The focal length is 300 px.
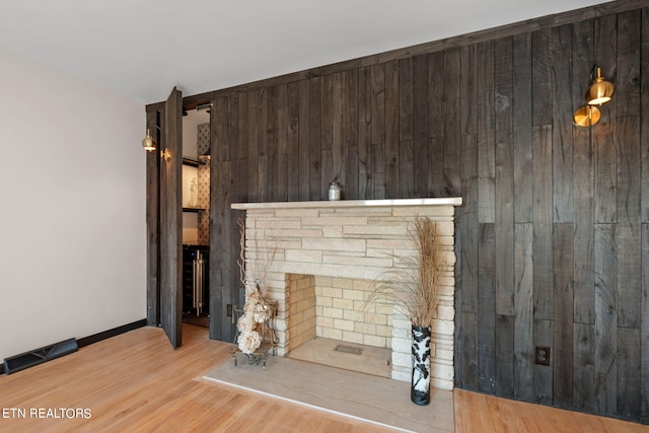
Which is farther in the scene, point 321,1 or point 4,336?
point 4,336

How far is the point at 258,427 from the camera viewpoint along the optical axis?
5.98ft

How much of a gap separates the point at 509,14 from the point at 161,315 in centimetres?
434

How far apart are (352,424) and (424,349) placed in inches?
26.4

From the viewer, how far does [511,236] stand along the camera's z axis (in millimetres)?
2145

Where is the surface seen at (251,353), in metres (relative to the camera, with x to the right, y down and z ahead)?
(-0.60, 1.14, 2.51)

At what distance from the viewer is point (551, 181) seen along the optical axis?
2053 mm

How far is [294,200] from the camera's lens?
9.24 feet

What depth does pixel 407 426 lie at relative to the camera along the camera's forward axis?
1.82 meters

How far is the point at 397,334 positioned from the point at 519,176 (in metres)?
1.46

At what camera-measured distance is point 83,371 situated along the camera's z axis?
8.15 ft

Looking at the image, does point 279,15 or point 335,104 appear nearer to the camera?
point 279,15

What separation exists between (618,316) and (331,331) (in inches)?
86.3

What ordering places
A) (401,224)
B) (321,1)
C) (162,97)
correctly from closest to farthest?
(321,1)
(401,224)
(162,97)

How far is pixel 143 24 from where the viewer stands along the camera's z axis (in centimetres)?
215

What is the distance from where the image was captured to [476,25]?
216 cm

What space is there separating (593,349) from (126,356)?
369cm

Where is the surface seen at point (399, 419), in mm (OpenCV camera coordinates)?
(465, 1265, 1883)

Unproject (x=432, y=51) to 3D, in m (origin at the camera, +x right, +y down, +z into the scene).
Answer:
(0.84, -1.28, 2.34)

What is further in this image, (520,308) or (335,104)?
(335,104)

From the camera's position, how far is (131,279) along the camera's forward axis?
3.49 metres

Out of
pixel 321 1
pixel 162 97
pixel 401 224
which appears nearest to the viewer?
pixel 321 1

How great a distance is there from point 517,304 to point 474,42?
193 cm
